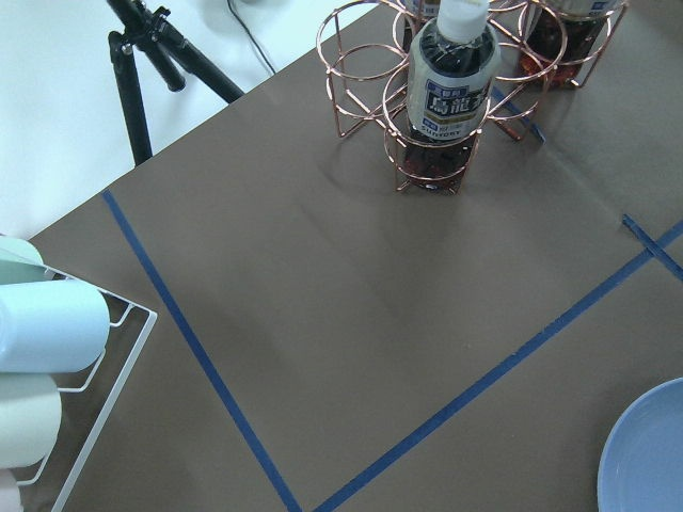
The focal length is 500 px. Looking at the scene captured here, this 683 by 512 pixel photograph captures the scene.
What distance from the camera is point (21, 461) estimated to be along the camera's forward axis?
365 millimetres

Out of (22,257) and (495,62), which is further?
(22,257)

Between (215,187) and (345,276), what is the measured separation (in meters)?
0.171

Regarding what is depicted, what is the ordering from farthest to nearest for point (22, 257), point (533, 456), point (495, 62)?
point (22, 257) > point (533, 456) > point (495, 62)

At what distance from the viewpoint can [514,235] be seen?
0.474m

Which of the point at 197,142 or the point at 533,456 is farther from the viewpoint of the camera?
the point at 197,142

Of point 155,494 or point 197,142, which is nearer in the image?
point 155,494

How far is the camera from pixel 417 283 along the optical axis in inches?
18.49

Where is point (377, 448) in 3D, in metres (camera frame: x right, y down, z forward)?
(0.030, 0.164, 0.430)

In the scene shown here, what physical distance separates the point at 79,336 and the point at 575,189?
1.494ft

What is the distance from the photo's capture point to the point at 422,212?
1.608 feet

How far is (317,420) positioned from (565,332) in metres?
0.234

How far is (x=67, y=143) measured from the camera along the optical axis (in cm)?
117.2

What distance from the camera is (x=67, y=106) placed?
3.959ft

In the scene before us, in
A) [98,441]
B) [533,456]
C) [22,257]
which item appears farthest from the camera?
[22,257]

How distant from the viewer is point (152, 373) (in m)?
0.470

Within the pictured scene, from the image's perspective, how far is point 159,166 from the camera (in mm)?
538

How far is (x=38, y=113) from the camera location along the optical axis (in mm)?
1206

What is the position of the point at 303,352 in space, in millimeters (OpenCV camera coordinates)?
(-36, 87, 461)

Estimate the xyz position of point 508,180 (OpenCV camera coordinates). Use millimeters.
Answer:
(164, -77, 490)

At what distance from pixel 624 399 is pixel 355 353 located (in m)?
0.233

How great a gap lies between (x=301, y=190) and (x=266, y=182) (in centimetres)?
3.9

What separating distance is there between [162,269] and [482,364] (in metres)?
0.323
